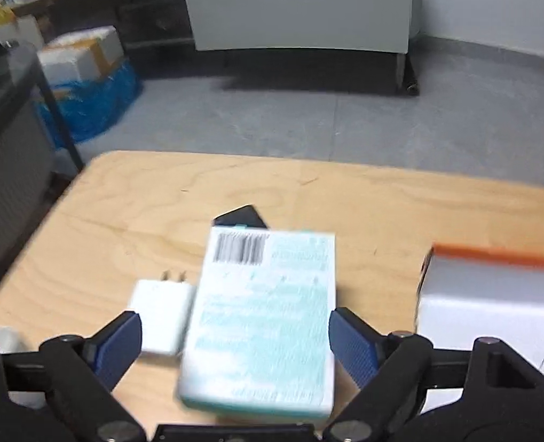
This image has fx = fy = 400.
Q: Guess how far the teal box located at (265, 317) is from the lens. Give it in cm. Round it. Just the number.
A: 18
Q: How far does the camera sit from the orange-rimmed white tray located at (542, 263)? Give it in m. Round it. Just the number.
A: 0.20
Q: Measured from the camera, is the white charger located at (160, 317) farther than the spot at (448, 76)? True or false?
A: False
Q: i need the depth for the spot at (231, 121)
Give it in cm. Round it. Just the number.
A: 111
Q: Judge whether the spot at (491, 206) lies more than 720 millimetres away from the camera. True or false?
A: False
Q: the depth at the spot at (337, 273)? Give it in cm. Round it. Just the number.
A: 26
